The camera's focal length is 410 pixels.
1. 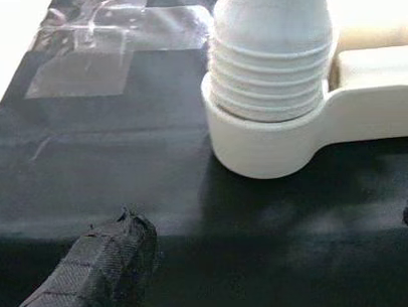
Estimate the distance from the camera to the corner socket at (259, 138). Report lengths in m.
0.180 m
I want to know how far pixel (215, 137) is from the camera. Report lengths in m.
0.202 m
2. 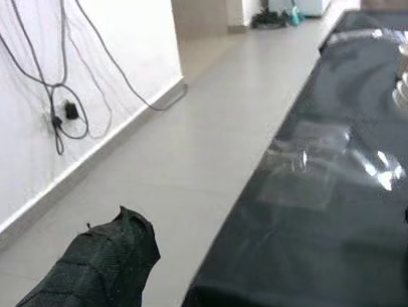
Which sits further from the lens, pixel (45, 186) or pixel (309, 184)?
Pixel (45, 186)
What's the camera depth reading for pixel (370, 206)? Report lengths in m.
0.279 m
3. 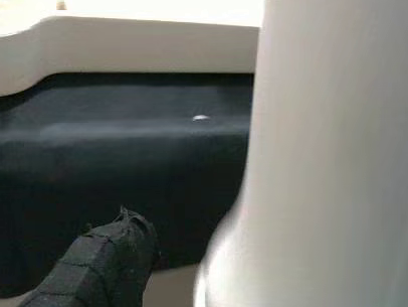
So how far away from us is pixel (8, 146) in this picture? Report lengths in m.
0.166 m
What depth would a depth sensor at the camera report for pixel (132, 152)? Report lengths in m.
0.175 m
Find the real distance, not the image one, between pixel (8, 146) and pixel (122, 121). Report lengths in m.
0.044 m
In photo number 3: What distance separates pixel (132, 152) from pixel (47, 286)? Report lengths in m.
0.105 m
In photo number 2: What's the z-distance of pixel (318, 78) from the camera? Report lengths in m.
0.516 m
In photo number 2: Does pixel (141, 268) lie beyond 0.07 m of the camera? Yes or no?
Yes
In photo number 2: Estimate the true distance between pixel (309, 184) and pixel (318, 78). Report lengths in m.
0.245 m
